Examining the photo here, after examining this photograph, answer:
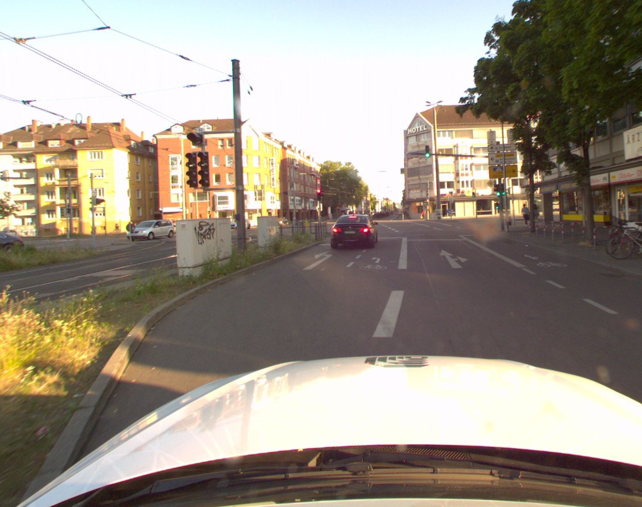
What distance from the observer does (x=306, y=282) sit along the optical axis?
363 inches

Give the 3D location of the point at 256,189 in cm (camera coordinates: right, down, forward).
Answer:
(-1127, -1200, 7445)

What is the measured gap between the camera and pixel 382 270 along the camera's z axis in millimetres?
10335

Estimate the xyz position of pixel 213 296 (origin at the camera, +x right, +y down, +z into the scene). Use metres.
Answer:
(-2.02, 0.78, 8.26)

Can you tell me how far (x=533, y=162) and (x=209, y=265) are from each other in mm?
18455

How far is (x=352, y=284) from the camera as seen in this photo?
28.8ft

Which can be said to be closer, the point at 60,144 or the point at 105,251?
the point at 105,251

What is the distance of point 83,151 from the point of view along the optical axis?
74023 mm

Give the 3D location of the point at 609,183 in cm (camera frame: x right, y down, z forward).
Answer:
(1453, -336, 1691)

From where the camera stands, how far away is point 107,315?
22.3ft

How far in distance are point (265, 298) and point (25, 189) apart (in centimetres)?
8981

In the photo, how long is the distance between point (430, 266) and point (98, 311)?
7708 mm

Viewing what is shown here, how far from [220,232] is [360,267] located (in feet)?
12.8

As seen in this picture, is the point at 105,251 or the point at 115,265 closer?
the point at 115,265

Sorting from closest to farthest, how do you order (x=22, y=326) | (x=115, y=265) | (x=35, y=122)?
(x=22, y=326) < (x=115, y=265) < (x=35, y=122)

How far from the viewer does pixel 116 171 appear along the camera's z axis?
74907 mm

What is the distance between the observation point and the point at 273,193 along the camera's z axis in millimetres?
80323

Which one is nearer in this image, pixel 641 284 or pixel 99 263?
pixel 641 284

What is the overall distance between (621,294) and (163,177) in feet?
248

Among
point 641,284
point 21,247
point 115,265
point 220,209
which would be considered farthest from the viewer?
point 220,209

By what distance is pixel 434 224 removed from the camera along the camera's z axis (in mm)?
35959

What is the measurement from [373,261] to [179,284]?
5609mm

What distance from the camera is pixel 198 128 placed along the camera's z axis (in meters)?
12.7
